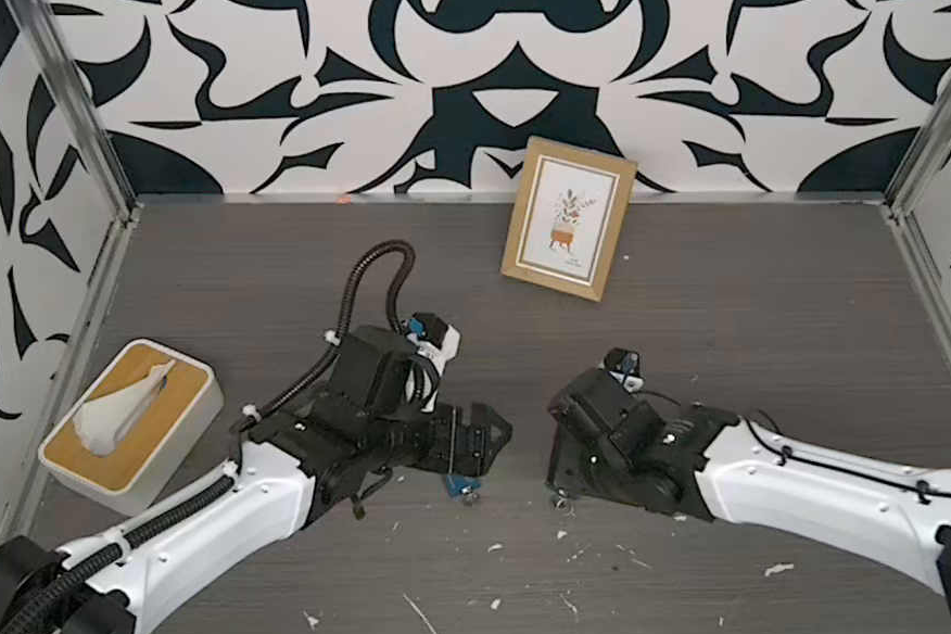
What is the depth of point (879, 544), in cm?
51.8
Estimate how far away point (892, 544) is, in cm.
50.7
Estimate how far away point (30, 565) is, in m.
0.448
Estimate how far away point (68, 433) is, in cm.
91.8
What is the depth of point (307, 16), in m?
1.054
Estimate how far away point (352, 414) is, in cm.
66.9
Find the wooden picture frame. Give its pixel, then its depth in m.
(567, 214), 1.097 m
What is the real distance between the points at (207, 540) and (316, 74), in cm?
75.8
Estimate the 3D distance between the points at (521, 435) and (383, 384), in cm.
20.7
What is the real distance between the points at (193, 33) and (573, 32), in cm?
49.3
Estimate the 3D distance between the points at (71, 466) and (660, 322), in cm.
73.3
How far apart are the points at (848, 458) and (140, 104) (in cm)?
100.4
